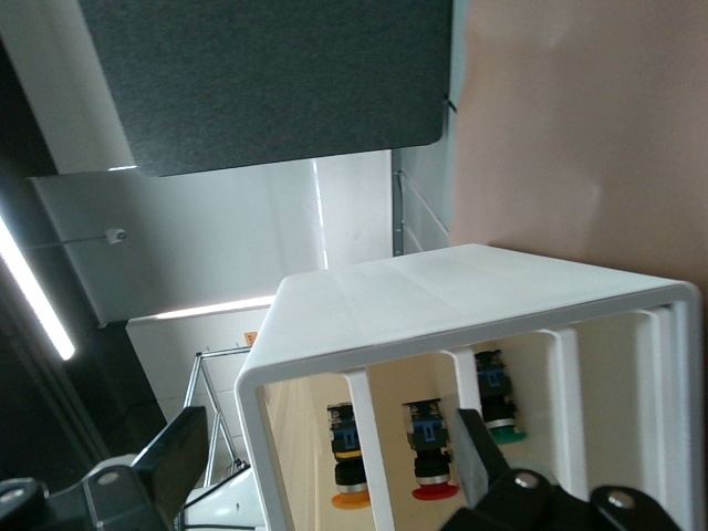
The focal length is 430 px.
Question: What's the camera depth reading for the point at (x=352, y=462)? Use cm. Round it. Just the number.
Answer: 33

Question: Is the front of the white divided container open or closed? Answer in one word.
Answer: Open

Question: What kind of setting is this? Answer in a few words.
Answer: Indoor room with strip lighting

Question: Kindly provide the distance between pixel (x=499, y=329) and the point at (x=352, y=462). Use cm. Round it. Just the number.
Answer: 16

Question: What's the depth of pixel (x=636, y=86) in this frame? Use cm. Round it. Just the number.
Answer: 30

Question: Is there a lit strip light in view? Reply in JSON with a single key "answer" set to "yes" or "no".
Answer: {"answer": "yes"}

